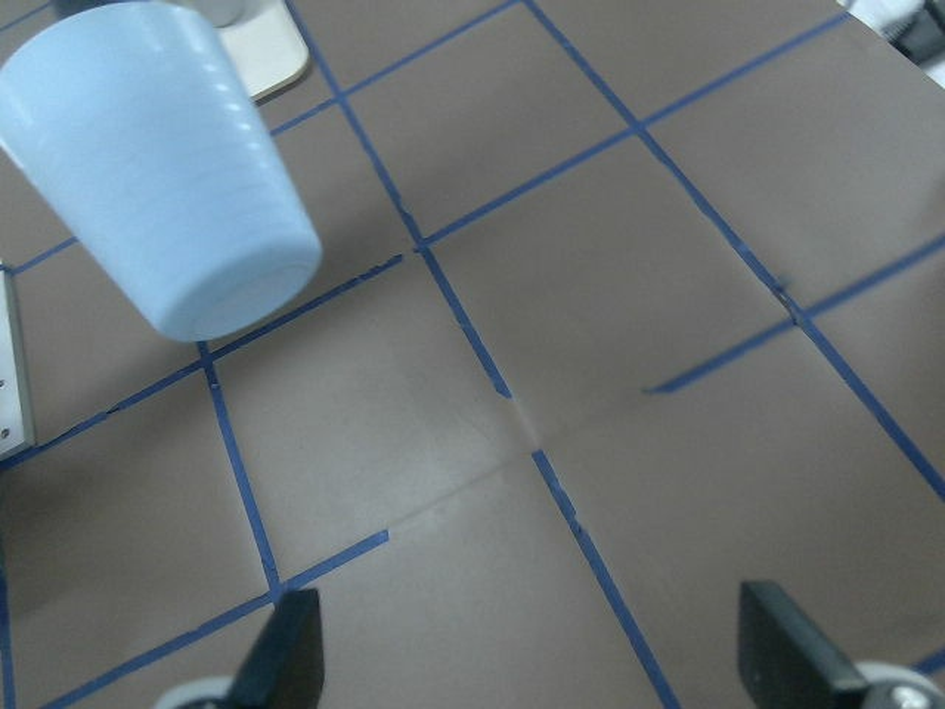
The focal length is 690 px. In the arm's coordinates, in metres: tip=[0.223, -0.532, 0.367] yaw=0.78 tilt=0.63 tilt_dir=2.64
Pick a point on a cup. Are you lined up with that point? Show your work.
Cup: at (133, 126)
Where the gripper would land, going straight down: (608, 675)
Gap right in the picture ≈ -0.120 m
Gap up in the picture ≈ 0.155 m
Picture right, in the arm's axes = (cos(yaw), sin(yaw)) = (cos(0.78), sin(0.78)) = (0.711, 0.703)
Picture up, in the arm's axes = (-sin(yaw), cos(yaw)) = (-0.703, 0.711)
Move = gap right × picture right + gap up × picture up = -0.120 × (0.711, 0.703) + 0.155 × (-0.703, 0.711) = (-0.194, 0.026) m
Goal = tip + move = (0.223, -0.532) + (-0.194, 0.026) = (0.029, -0.506) m
Length of the move = √((-0.194)² + 0.026²) = 0.196 m
Lined up (within 0.02 m)? 0.196 ≥ 0.02, so no
